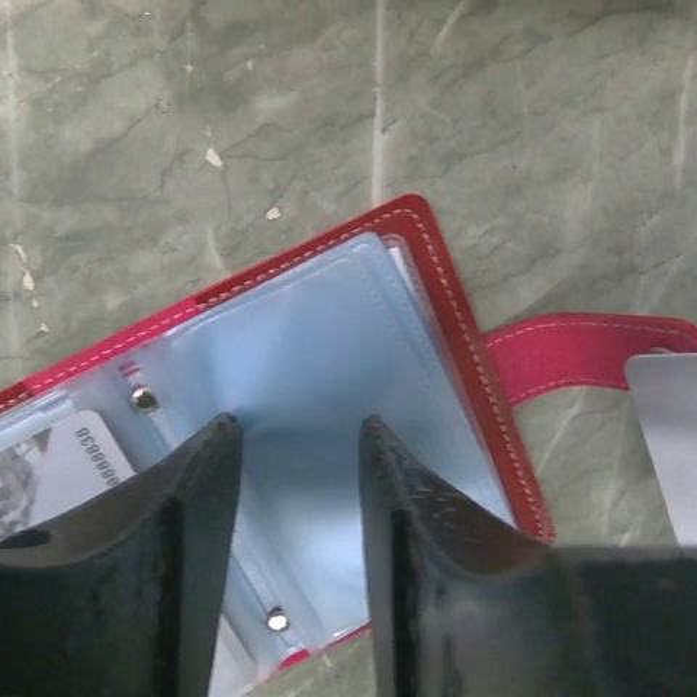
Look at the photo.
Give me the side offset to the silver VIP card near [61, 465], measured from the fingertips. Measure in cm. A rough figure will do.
5 centimeters left
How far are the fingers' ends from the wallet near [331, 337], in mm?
about 24 millimeters
